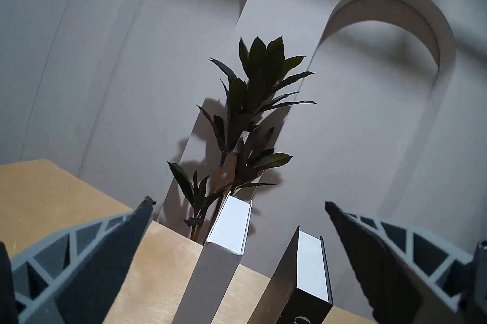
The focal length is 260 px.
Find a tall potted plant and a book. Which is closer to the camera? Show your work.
Tall potted plant: pixel (251, 97), depth ≈ 131.5 cm
Book: pixel (224, 245), depth ≈ 26.5 cm
Depths: 26.5 < 131.5
Closer: book
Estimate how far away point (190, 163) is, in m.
1.630
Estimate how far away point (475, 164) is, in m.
1.390
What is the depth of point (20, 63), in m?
1.514
